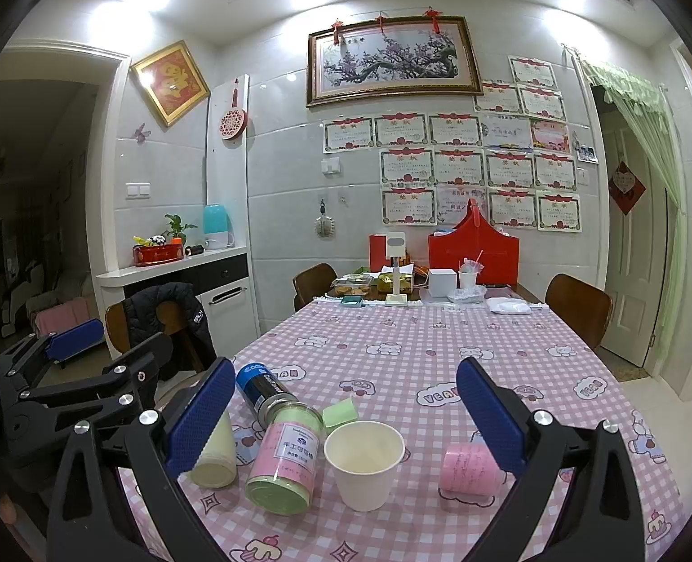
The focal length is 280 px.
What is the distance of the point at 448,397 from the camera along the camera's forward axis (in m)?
0.41

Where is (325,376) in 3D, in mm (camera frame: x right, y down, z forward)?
(-39, 179, 502)

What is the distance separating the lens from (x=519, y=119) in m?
1.04

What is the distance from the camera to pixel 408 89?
1166 mm

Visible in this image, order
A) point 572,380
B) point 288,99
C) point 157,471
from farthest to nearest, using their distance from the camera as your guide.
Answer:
point 288,99 → point 572,380 → point 157,471

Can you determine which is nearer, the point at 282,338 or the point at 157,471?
the point at 157,471

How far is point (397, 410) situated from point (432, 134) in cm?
129.3

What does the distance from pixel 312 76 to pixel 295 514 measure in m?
1.80

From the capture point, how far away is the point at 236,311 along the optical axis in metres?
1.56

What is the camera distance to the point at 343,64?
122.4 cm

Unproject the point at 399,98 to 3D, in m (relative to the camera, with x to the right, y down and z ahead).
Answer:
(0.281, -0.958, 1.208)

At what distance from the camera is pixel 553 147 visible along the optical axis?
3.309 feet

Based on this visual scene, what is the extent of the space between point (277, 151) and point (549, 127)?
154.1cm

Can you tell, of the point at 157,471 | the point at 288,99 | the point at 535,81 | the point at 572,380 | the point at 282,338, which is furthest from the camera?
the point at 288,99

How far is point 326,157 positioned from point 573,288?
4.378ft

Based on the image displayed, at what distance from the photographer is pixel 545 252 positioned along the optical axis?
1.15 meters

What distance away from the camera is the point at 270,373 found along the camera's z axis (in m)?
0.40

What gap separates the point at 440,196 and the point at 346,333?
925 millimetres

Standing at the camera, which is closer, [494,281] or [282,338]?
[282,338]

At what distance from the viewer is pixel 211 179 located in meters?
1.61

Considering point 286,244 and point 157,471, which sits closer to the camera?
point 157,471

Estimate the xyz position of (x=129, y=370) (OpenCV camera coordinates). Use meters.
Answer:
(-0.105, 0.044, 0.099)

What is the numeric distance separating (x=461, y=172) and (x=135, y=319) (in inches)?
61.20
